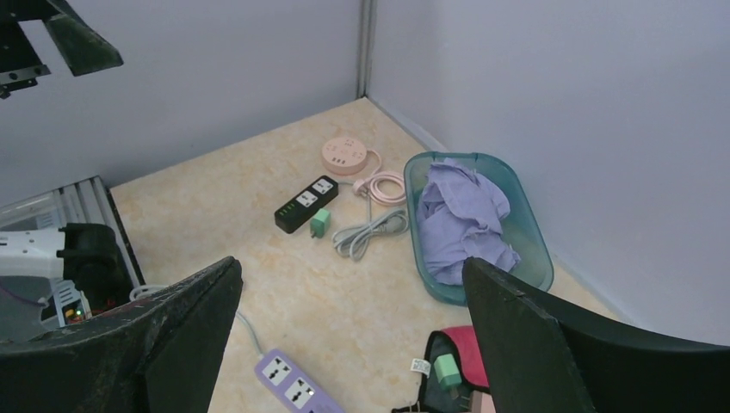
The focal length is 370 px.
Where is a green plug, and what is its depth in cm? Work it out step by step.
Position in the image: (320, 219)
Edges: (320, 209), (320, 237)
Apparent size = 237 − 209 = 28 px
True size ≈ 5.8 cm
Depth = focal length × true size / apparent size = 370 × 5.8 / 28 = 76.6 cm
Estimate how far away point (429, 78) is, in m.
0.906
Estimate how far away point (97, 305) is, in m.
0.625
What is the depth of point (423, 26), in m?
0.851
